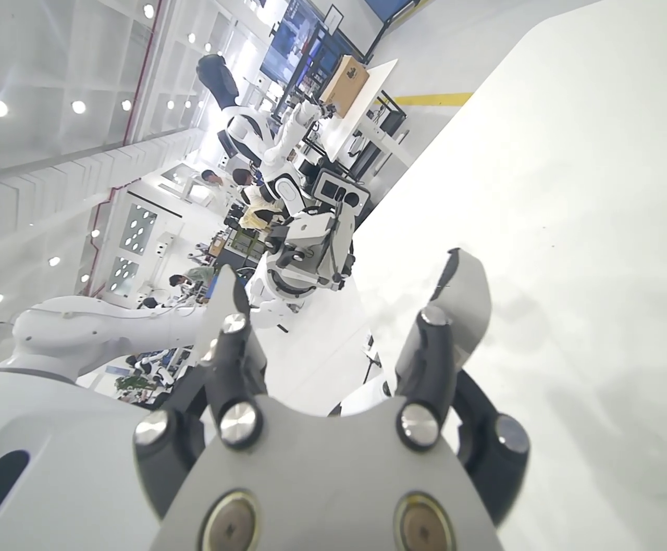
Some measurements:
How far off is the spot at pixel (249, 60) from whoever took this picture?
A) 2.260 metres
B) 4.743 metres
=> B
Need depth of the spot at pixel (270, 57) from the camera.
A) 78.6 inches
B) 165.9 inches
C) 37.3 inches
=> B
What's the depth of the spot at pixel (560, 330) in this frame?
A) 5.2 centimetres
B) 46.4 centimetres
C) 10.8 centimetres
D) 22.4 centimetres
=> D
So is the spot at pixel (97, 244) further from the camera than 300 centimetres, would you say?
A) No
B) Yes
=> B
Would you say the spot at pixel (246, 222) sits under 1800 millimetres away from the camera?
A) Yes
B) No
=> B
